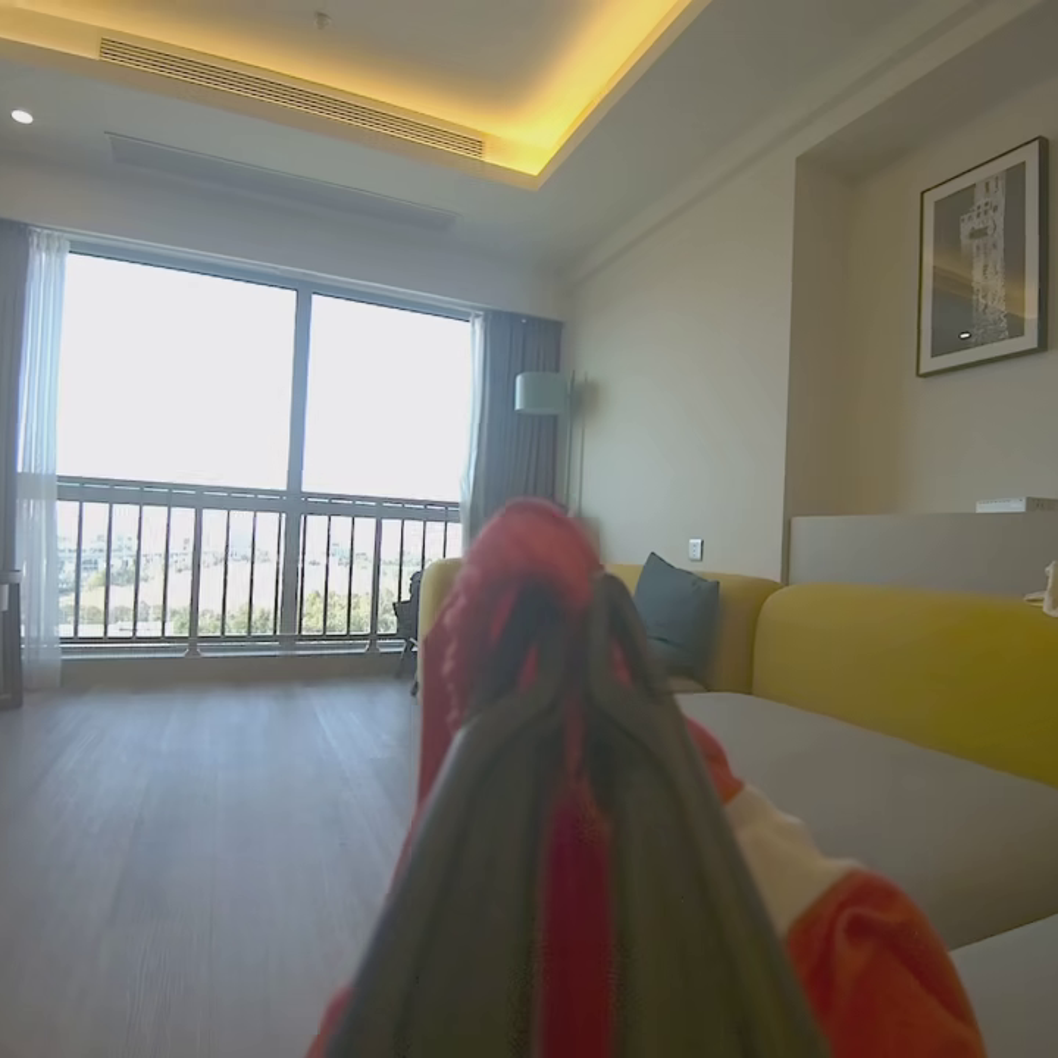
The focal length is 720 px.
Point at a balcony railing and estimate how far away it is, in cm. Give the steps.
Pixel: (197, 563)
Edges: (252, 643), (261, 489)
Size in pixels = sqrt((261 - 252)**2 + (643 - 489)**2) = 154 px
True size ~ 69.2 cm
Depth = focal length * true size / size in pixels = 720 * 69.2 / 154 = 323.5 cm
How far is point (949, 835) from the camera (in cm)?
97.2
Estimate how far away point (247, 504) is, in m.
3.21
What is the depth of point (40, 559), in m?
2.77
